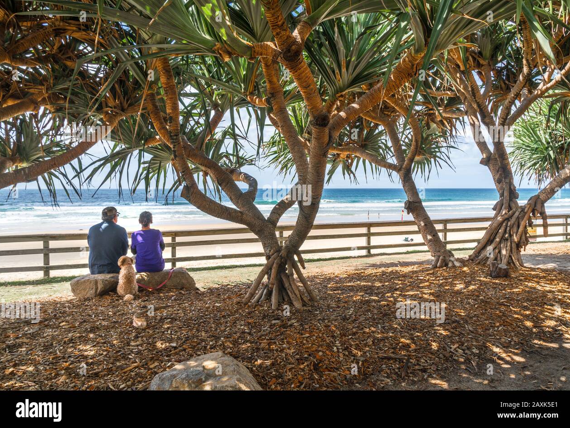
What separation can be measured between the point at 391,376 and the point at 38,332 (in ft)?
8.97

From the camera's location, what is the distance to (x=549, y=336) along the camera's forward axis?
280cm

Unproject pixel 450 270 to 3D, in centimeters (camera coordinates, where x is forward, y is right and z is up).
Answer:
(457, 227, -78)

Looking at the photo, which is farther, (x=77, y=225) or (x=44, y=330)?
(x=77, y=225)

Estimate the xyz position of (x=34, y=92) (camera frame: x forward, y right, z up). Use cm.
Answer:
(280, -208, 101)

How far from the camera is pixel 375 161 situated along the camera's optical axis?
5.05 m

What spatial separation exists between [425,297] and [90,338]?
3.10 meters

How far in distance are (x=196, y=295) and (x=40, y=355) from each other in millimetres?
1657

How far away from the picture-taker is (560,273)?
4.53 m

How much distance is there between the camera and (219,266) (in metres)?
7.25

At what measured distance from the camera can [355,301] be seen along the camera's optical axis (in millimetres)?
3346

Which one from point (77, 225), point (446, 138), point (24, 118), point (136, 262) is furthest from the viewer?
point (77, 225)

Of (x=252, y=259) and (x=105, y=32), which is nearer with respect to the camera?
(x=105, y=32)

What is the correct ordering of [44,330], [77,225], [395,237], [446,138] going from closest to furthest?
1. [44,330]
2. [446,138]
3. [395,237]
4. [77,225]

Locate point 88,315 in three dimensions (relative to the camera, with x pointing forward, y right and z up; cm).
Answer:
(310, -181, -94)

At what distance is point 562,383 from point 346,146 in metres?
3.44

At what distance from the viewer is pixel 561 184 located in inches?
172

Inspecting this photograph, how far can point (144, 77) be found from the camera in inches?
95.2

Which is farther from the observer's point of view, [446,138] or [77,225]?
[77,225]

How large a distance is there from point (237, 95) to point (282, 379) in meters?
2.56

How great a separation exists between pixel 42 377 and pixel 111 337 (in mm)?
554

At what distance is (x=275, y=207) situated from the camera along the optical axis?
361cm

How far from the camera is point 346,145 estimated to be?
5043mm
